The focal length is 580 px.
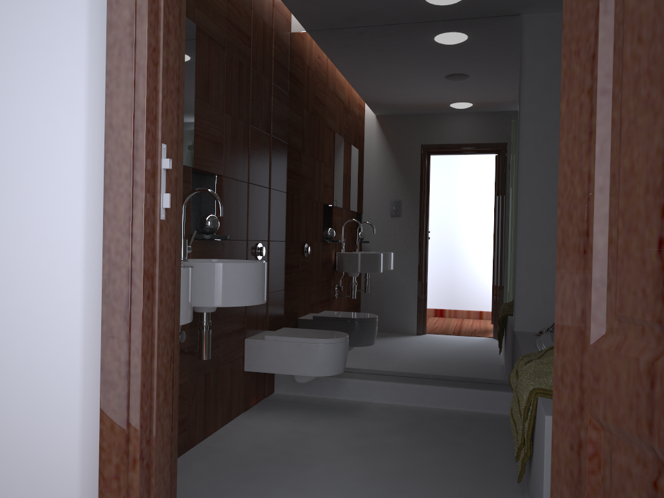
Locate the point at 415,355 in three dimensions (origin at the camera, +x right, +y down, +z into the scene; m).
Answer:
(0.51, 0.65, 3.55)

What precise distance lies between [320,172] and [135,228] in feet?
9.00

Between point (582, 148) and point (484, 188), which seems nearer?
point (582, 148)

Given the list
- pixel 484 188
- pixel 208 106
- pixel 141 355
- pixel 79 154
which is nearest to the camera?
pixel 141 355

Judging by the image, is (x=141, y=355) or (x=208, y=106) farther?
(x=208, y=106)

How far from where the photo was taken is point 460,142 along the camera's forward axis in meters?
3.48

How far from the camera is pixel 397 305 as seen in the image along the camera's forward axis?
358 centimetres

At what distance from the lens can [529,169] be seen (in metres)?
3.40

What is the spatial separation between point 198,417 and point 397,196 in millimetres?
1763

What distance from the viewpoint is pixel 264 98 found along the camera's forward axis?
11.0 feet

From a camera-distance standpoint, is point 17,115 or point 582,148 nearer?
point 582,148

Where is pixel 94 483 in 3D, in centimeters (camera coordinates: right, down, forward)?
(-45, 44, 109)

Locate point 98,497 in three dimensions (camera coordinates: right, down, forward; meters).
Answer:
(-0.42, 0.44, 1.03)

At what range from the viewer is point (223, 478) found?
230 centimetres

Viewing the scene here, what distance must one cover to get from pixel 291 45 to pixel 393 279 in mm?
1654

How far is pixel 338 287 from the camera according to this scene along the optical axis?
3.67 m

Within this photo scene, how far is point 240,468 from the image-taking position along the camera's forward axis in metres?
2.40

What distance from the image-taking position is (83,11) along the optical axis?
1.09 metres

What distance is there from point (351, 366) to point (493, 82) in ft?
6.37

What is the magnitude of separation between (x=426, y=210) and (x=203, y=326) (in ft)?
5.60

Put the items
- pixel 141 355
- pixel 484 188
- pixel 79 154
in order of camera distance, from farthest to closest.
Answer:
1. pixel 484 188
2. pixel 79 154
3. pixel 141 355

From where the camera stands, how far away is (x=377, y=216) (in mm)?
3608

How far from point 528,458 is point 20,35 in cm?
198
